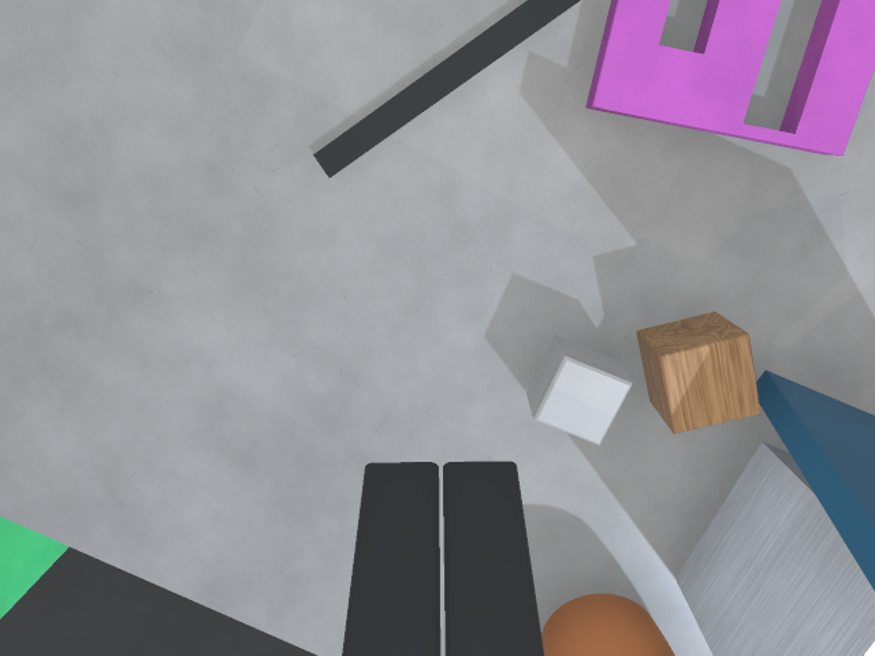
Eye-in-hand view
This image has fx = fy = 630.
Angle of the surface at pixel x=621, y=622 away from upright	5 degrees
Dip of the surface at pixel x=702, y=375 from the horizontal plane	0 degrees
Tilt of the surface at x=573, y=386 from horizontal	0 degrees
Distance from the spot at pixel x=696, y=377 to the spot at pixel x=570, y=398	2.3 inches
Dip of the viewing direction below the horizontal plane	73 degrees
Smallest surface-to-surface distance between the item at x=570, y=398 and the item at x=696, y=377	0.5 inches
